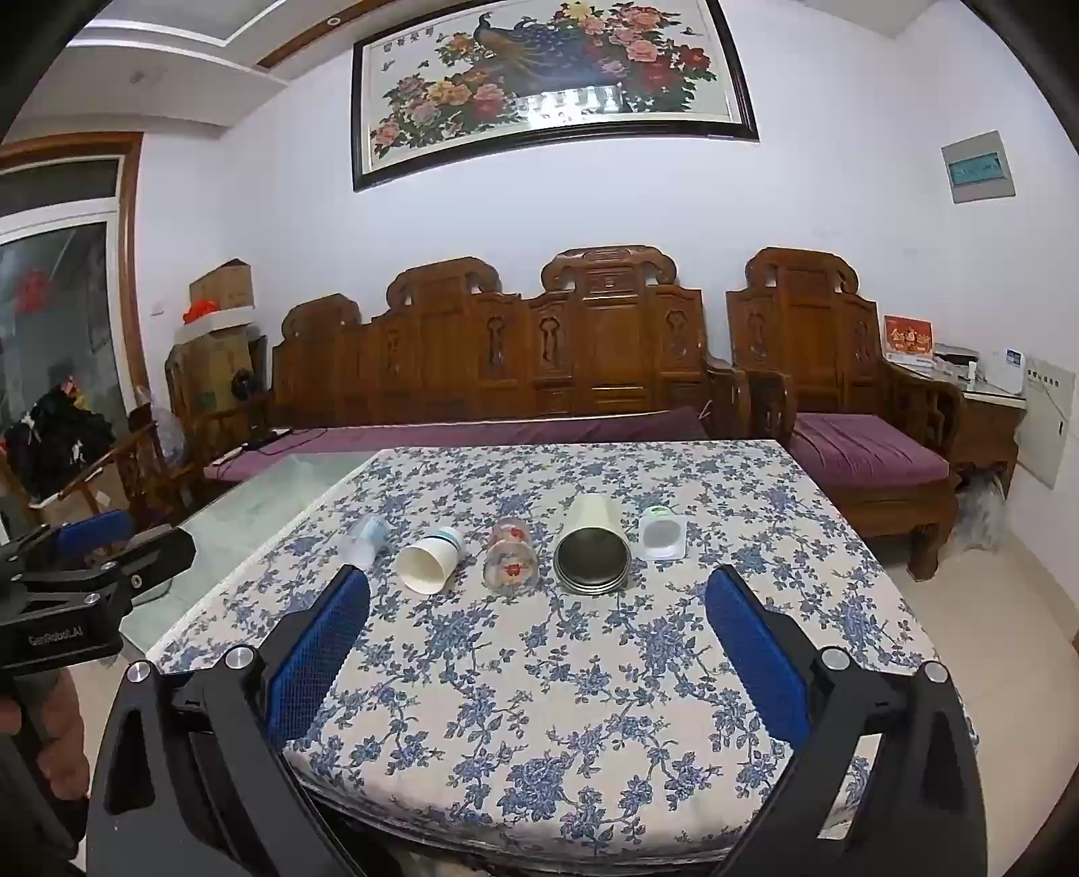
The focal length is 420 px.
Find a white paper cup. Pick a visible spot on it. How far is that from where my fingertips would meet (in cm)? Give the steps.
Where the fingertips would meet: at (540, 569), depth: about 12.9 cm
White paper cup: at (429, 561), depth: about 48.7 cm
Forward = object depth - fingertip depth = 48.7 - 12.9 = 35.8 cm
Right of the fingertips: about -13.4 cm
Down from the fingertips: about 9.4 cm
Total distance = sqrt(forward^2 + right^2 + down^2) = sqrt(35.8^2 + (-13.4)^2 + 9.4^2) = 39.4 cm
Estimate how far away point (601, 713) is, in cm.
31.6
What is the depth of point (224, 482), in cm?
135.6
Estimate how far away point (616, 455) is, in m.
0.880
